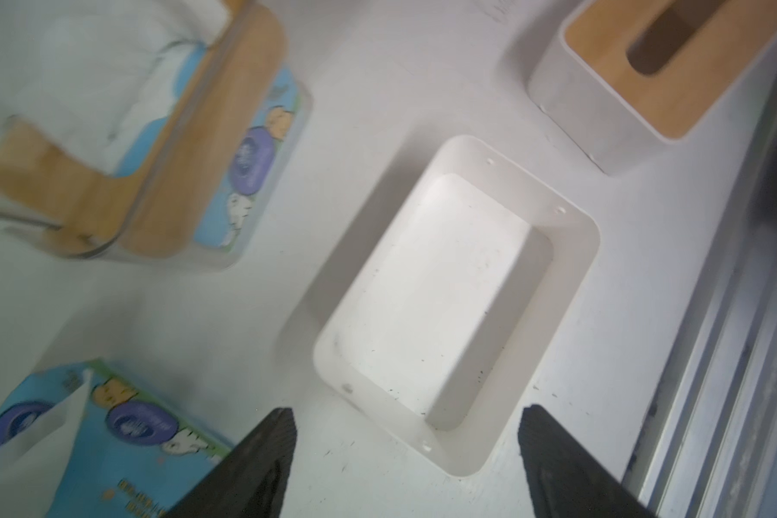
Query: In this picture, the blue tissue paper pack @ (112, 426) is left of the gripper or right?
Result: Left
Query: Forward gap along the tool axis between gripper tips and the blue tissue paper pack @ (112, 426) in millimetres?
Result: 52 mm
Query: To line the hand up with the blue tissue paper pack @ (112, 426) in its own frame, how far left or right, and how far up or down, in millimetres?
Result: Left by 181 mm, down by 80 mm
